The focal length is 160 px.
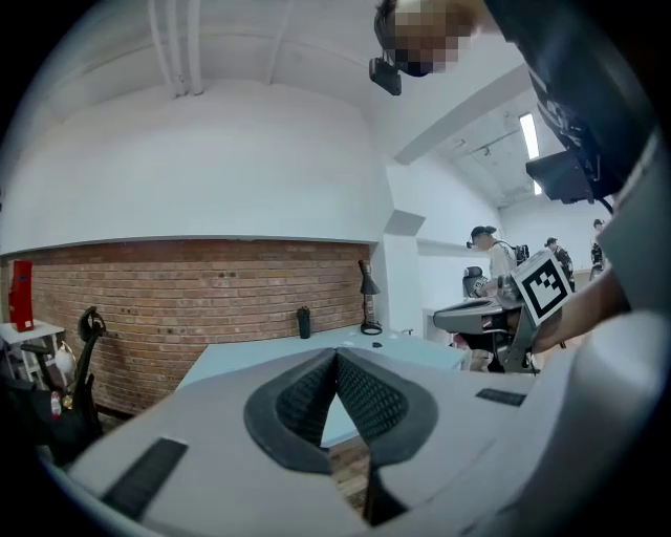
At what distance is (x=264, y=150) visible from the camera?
91.0 cm

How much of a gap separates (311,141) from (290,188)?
516 mm

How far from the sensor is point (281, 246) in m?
1.047

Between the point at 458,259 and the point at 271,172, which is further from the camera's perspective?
the point at 458,259

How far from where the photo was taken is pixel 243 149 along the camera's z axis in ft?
2.786

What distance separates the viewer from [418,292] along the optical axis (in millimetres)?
1291

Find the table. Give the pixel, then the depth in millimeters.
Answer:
(263, 357), 710 millimeters

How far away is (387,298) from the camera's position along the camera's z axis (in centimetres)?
116.1

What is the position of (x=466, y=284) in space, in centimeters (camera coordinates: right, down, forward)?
(210.8, 26.8, 211.1)

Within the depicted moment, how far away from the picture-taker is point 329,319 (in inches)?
45.27

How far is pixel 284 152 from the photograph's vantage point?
969 mm

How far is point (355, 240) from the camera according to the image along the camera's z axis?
45.49 inches

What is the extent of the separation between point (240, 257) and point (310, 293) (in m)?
0.531

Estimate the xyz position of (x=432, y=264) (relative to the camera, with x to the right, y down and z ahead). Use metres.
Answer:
(1.201, -0.040, 1.766)

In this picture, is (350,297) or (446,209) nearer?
(350,297)

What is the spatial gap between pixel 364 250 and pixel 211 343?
1.323m

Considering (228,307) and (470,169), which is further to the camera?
(470,169)

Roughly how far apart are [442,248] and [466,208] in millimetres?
1192
